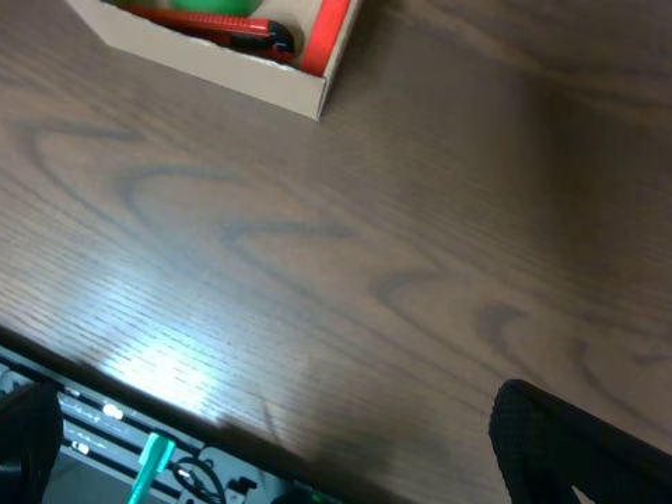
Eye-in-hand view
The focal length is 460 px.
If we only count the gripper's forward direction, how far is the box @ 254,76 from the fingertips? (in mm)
About 268 millimeters, forward only.
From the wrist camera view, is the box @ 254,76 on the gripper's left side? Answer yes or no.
Yes
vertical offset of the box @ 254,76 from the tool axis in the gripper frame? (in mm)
It's 50 millimeters up.
